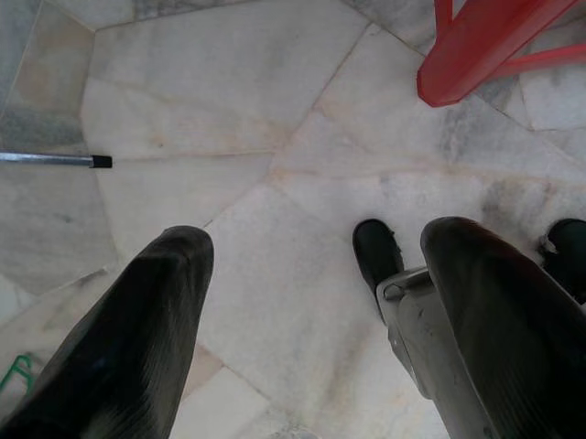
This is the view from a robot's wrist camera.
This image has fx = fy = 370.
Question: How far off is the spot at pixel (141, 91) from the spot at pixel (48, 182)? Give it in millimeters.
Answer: 242 millimeters.

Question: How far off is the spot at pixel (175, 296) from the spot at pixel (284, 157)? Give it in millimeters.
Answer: 578 millimeters.

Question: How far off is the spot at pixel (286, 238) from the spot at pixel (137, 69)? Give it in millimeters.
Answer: 393 millimeters.

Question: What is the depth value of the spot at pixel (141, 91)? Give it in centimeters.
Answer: 65.4 centimeters.

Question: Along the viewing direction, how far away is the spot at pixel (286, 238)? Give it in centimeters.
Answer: 64.5 centimeters.

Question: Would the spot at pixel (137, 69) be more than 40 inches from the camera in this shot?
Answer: Nope.

